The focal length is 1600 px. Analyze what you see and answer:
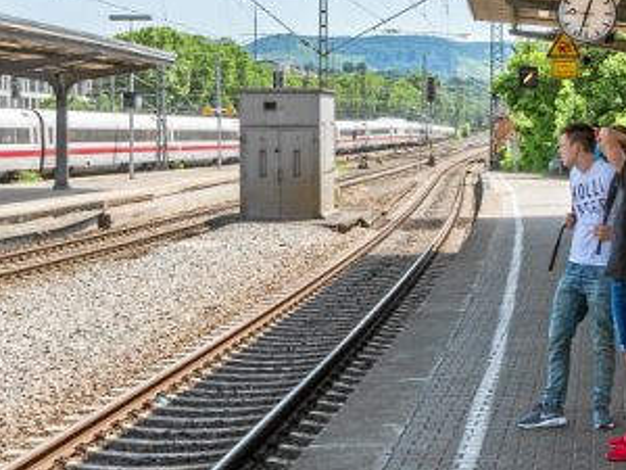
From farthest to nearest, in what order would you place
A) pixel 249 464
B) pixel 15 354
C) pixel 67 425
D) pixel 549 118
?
pixel 549 118 → pixel 15 354 → pixel 67 425 → pixel 249 464

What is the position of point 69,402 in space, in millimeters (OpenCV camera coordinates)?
(-1781, 1222, 11683)

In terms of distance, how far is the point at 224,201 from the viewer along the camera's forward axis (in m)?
39.7

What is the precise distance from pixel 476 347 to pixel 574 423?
3602mm

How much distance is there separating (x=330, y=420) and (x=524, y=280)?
29.6 ft

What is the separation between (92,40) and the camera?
3357 centimetres

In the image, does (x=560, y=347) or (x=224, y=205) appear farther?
(x=224, y=205)

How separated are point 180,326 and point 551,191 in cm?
2706

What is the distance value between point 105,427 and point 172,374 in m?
1.88

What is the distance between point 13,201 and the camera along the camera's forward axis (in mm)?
36424

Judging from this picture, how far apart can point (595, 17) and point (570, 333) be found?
403 inches

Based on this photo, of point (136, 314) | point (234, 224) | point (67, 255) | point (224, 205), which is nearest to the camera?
point (136, 314)

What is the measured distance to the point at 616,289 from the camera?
27.7ft

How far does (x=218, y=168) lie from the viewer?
70.6 metres

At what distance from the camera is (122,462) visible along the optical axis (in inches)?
372

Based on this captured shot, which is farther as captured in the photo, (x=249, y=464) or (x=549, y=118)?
(x=549, y=118)

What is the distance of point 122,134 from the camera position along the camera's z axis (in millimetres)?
59007

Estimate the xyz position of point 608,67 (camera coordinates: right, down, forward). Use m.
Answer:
(8.02, -4.55, 43.70)

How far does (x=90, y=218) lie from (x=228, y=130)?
40752 millimetres

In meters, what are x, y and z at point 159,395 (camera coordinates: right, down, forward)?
(-1.12, 1.17, 11.66)

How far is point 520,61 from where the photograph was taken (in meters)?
52.3

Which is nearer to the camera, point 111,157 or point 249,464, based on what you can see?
point 249,464

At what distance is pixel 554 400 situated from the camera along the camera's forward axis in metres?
9.31
